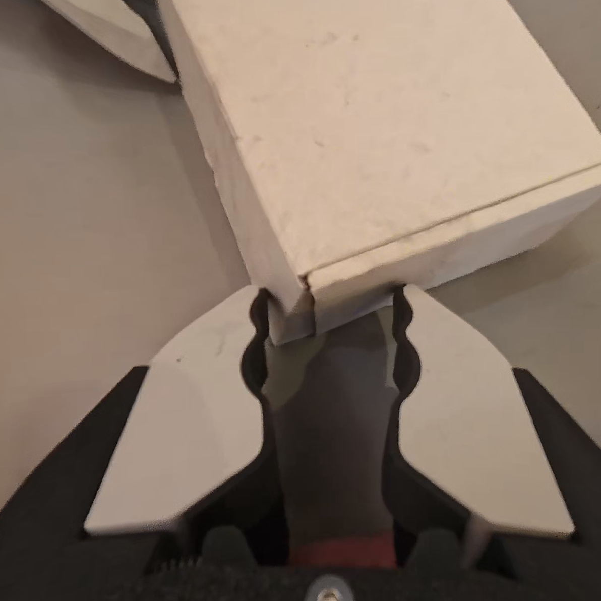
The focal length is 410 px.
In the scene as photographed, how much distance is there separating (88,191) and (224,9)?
0.302 feet

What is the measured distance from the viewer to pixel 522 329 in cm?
15.7

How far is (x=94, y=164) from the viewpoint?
188mm

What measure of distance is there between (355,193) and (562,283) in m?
0.108

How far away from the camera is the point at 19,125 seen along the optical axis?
195mm

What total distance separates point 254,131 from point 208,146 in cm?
5.6

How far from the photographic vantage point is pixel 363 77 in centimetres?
13.0

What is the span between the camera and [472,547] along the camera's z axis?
0.060m

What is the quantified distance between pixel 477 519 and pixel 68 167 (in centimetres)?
20.2

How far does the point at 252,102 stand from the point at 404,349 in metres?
0.087

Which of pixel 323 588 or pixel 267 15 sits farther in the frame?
pixel 267 15

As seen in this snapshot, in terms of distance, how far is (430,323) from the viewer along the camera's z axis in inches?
4.09

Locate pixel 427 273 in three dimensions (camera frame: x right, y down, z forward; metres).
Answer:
(0.043, -0.009, 0.134)

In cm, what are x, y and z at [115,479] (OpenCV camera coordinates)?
(-3.0, 3.0, 6.9)

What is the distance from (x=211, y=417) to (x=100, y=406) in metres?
0.023

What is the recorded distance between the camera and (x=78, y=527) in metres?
0.062

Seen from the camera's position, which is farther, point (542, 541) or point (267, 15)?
point (267, 15)

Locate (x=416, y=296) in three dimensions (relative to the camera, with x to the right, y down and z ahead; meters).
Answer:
(0.034, -0.001, 0.116)

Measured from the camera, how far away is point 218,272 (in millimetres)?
170

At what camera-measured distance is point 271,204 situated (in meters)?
0.116
